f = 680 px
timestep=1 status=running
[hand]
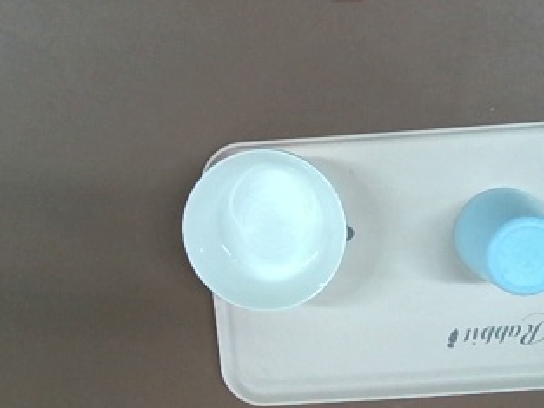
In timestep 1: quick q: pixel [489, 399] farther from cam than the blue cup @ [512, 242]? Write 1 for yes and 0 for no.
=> 1
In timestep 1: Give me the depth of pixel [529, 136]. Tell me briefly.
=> Roughly 51.2cm from the viewpoint.
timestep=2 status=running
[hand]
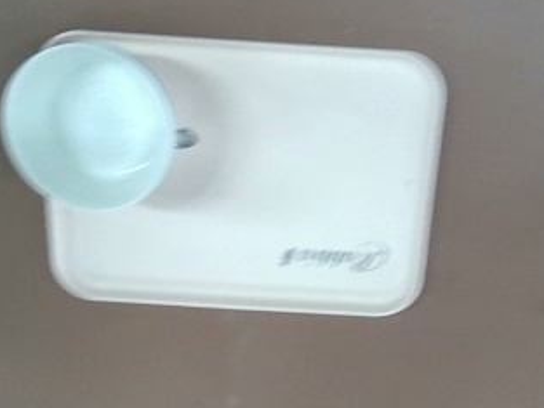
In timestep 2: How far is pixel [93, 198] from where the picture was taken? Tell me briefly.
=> 50.9cm or so.
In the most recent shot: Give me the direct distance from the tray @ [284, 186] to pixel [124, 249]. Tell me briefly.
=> Estimated: 14.4cm.
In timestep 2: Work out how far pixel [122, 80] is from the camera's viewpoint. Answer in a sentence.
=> The camera is 50.7cm from pixel [122, 80].
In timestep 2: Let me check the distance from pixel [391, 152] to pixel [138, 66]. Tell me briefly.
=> Roughly 19.9cm in a straight line.
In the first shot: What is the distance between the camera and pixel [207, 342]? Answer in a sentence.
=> I'd say 56.3cm.
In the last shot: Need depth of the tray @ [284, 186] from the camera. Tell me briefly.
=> Somewhere near 54.1cm.
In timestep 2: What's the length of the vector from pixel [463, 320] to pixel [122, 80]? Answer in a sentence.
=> That's roughly 34.1cm.
